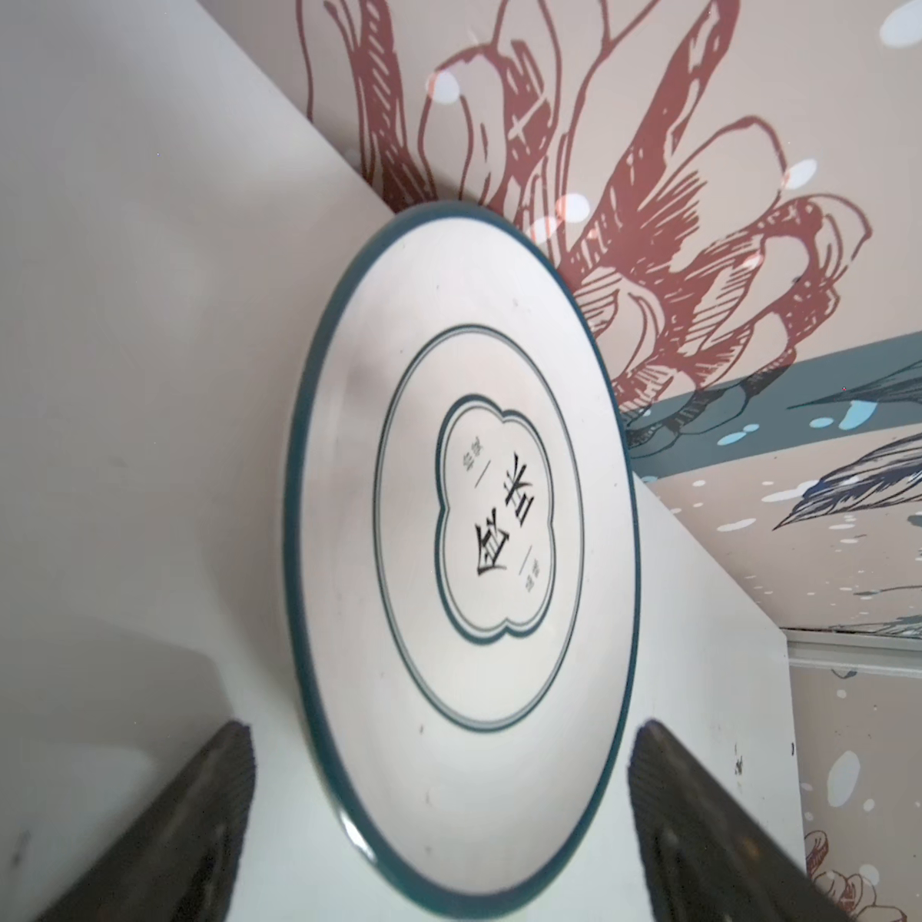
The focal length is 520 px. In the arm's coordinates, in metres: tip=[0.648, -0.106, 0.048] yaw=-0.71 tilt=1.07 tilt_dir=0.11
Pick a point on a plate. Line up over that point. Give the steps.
Plate: pixel (458, 516)
Where the gripper would land: (356, 731)
Offset right in the image ≈ 0.044 m
Offset up in the image ≈ 0.046 m
Image right, in the arm's axes = (cos(yaw), sin(yaw)) = (cos(-0.71), sin(-0.71)) = (0.758, -0.652)
Image up, in the arm's axes = (-sin(yaw), cos(yaw)) = (0.652, 0.758)
Move = offset right * image right + offset up * image up = 0.044 * (0.758, -0.652) + 0.046 * (0.652, 0.758) = (0.063, 0.006) m
Target = tip + move = (0.648, -0.106) + (0.063, 0.006) = (0.711, -0.100) m
Distance to move = sqrt(0.063^2 + 0.006^2) = 0.063 m
Lined up before moving (within 0.02 m)? 0.063 >= 0.02, so no
